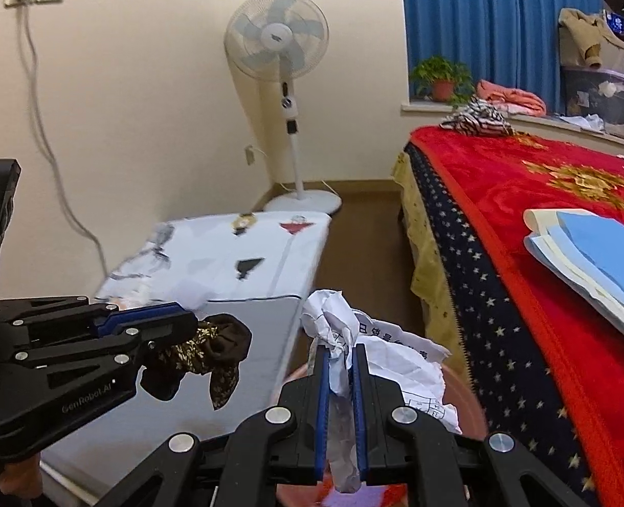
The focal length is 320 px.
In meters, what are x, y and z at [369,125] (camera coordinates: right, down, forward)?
(0.288, -0.684, 1.551)

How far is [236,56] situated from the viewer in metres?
1.157

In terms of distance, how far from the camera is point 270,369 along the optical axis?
0.365m

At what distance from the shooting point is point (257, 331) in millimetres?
427

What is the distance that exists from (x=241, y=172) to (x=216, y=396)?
4.289 ft

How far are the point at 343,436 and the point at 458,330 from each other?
1.069ft

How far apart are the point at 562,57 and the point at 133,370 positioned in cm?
272.9

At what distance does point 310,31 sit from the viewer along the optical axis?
109.0cm

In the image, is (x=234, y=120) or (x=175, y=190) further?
(x=234, y=120)

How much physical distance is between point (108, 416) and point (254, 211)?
4.269ft

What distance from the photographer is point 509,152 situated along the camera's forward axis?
2.220 ft

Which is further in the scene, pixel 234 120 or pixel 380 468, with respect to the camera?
pixel 234 120

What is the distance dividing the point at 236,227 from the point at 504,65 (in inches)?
86.56

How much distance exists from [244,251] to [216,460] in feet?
1.903

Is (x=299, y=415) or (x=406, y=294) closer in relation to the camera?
(x=299, y=415)

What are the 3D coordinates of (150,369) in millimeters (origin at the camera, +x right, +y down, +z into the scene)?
(-102, 69, 167)

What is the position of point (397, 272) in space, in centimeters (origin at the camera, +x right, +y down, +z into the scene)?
(31.4, 7.0, 112.6)

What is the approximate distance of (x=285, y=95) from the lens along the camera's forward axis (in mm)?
1325

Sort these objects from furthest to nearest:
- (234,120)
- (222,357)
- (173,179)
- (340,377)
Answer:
(234,120)
(173,179)
(222,357)
(340,377)

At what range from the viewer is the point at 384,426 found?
72 millimetres

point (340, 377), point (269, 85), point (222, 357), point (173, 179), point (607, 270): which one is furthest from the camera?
point (269, 85)

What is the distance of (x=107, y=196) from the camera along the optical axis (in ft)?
2.028

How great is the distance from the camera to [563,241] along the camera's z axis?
0.252 meters
